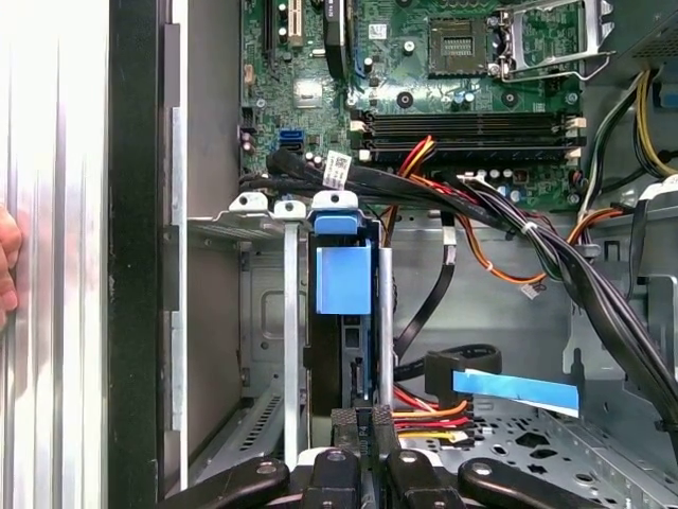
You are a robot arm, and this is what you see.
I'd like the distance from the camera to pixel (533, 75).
About 29.6 cm.
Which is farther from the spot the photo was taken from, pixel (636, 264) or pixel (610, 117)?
Pixel (610, 117).
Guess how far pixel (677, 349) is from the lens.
About 20.2 cm.
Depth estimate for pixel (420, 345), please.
About 31.8 cm.
